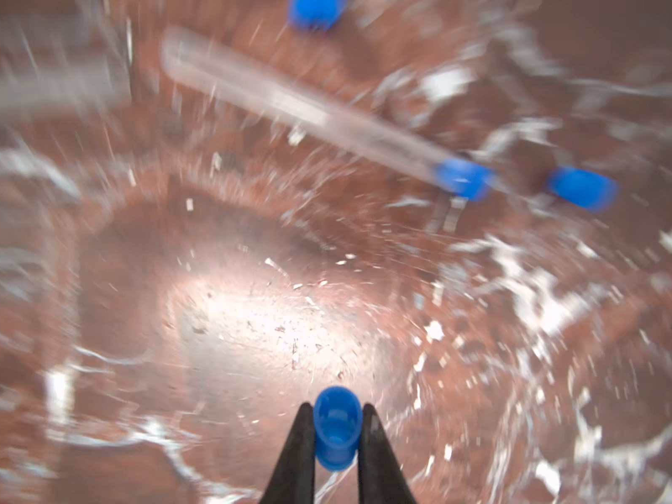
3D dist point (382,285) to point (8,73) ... 8.1 inches
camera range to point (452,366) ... 6.8 inches
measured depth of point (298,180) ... 5.8 inches
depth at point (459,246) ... 6.2 inches
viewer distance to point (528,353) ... 6.8 inches
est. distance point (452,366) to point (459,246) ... 2.7 inches
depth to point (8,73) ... 5.2 inches
